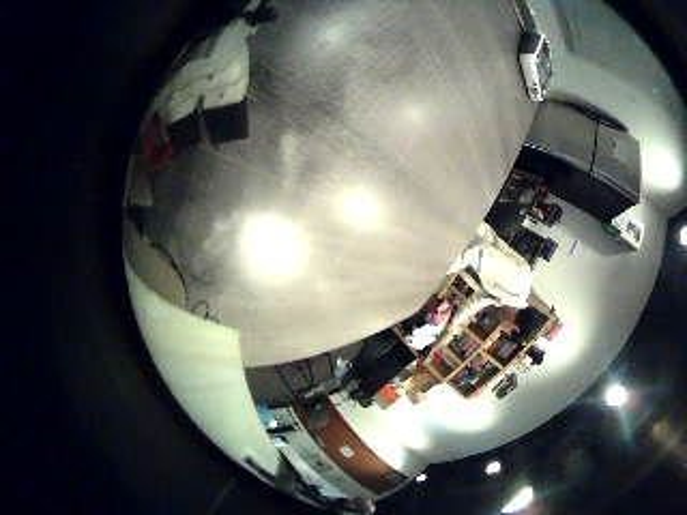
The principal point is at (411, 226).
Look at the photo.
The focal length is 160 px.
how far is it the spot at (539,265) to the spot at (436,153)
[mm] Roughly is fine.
They're about 2001 mm apart.
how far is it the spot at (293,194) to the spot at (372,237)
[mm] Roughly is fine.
They're about 99 mm apart.
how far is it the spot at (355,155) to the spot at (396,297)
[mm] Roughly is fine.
They're about 267 mm apart.
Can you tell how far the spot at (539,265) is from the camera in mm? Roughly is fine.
Somewhere near 1499 mm.
